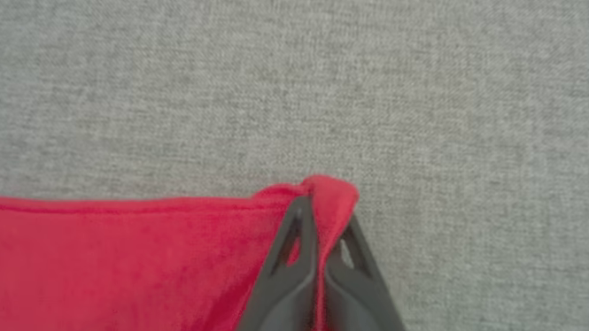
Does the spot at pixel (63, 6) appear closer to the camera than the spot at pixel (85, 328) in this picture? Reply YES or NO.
NO

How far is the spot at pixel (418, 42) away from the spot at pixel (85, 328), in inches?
4.6

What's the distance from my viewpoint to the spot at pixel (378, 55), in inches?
5.0

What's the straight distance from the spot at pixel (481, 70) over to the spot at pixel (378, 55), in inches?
1.2

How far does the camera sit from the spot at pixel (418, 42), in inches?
5.1

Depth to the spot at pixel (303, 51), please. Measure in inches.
5.0

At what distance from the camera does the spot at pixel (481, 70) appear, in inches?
5.0

